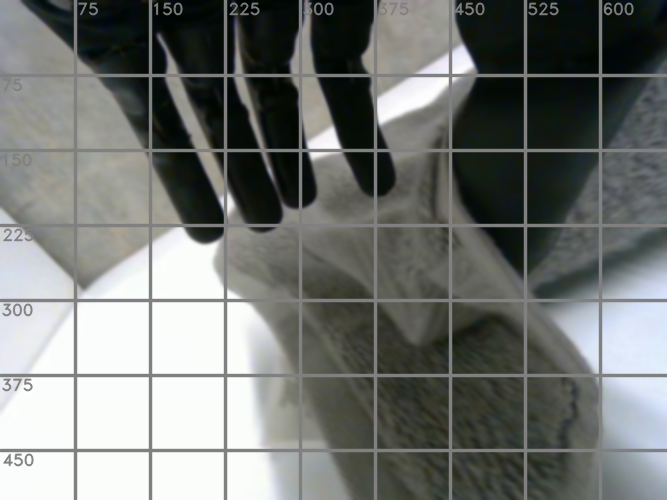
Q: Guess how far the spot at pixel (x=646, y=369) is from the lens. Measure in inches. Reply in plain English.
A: Close to 6.4 in.
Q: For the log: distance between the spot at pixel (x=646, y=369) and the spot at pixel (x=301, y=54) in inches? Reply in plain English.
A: Around 23.3 in, point to point.
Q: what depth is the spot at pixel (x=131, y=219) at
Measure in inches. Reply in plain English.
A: 24.2 in.
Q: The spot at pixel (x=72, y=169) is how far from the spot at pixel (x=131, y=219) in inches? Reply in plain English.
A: About 4.0 in apart.
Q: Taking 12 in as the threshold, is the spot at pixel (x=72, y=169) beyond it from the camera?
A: Yep
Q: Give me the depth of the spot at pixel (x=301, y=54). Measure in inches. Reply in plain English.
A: The spot at pixel (x=301, y=54) sits about 24.1 in away.
